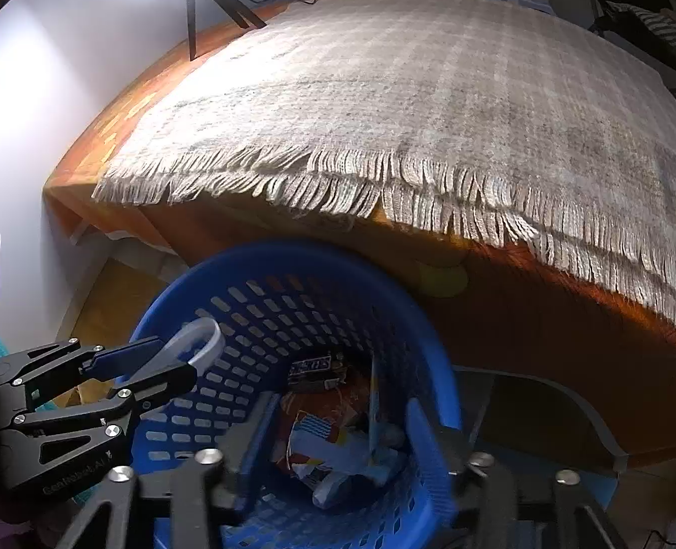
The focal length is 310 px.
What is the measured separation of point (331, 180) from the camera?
15.7 cm

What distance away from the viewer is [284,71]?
9.33 inches

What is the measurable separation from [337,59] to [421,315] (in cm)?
23.0

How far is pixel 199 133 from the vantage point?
0.731ft

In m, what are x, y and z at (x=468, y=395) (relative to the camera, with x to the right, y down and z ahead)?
(0.168, 0.150, 0.349)

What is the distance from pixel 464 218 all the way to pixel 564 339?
9.3 centimetres

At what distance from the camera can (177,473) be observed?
6.0 cm

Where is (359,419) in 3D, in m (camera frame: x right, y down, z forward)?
(0.025, 0.166, 0.328)

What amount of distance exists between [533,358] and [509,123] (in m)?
0.155

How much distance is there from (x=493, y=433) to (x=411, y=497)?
0.742 feet

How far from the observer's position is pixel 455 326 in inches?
7.58

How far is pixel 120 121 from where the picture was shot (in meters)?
0.381

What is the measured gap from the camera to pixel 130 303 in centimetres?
60.0

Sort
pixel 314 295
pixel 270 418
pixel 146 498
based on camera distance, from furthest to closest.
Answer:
pixel 314 295
pixel 270 418
pixel 146 498

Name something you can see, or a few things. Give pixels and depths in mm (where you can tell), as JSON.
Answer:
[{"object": "tripod", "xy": [192, 21]}, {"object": "pale blue tube", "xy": [373, 420], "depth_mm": 318}]

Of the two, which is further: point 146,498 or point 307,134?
point 307,134

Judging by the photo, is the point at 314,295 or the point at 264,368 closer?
the point at 314,295

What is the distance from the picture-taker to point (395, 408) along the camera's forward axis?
33.3 cm
